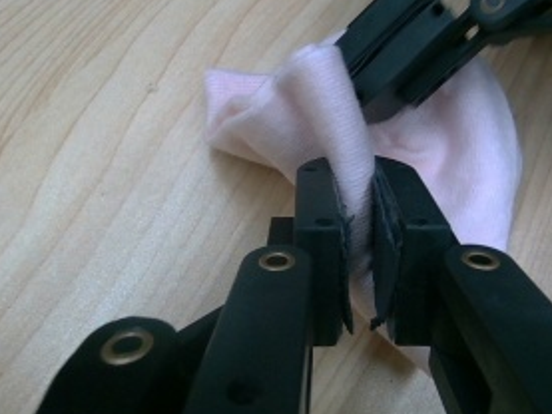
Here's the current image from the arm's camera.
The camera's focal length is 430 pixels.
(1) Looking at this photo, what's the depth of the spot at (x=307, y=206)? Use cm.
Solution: 8.1cm
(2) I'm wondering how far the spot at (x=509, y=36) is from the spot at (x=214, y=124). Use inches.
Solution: 3.4in
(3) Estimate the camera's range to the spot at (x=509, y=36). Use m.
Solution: 0.092m
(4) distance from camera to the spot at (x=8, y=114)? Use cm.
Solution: 14.5cm
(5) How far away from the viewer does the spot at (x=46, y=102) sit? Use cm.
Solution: 14.7cm
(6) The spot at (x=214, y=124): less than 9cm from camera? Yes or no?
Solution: no
